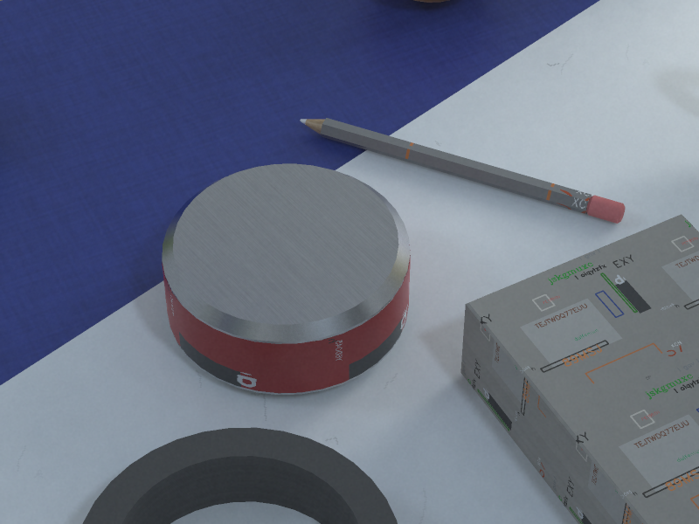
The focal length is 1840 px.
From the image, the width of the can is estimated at three inches.
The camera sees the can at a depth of twenty-four inches.
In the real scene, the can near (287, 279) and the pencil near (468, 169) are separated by four inches, point to point.
